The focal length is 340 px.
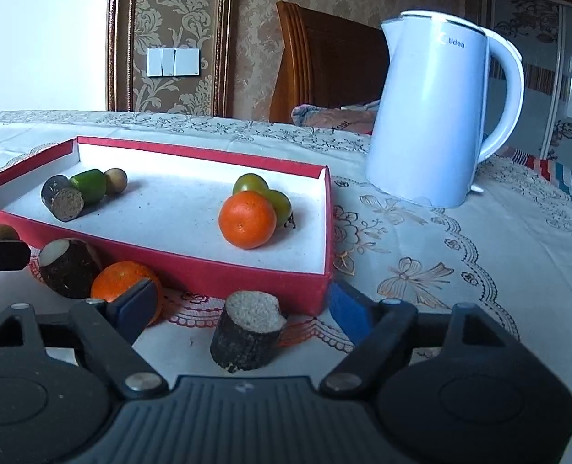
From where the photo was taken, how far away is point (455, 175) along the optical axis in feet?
1.257

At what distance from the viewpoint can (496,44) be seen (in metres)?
0.321

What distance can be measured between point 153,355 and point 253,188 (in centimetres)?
18.1

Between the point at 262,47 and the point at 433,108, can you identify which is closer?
the point at 433,108

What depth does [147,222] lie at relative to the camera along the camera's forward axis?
0.279 meters

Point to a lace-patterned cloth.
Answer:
(459, 277)

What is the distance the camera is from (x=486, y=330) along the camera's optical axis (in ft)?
0.251

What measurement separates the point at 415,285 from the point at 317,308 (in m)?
0.091

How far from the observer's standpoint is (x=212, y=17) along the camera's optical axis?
3.032ft

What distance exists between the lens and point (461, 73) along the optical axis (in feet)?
1.078

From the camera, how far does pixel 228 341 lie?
0.511 ft

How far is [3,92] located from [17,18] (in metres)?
0.230

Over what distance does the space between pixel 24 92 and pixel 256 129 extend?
0.753m

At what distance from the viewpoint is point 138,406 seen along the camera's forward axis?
49 mm

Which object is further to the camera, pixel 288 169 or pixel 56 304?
pixel 288 169

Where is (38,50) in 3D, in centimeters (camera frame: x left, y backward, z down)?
(70.2, -68.5, -51.8)

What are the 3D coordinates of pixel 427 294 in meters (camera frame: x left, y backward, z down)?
(-0.108, -0.242, 0.048)

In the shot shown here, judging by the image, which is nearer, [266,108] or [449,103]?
[449,103]
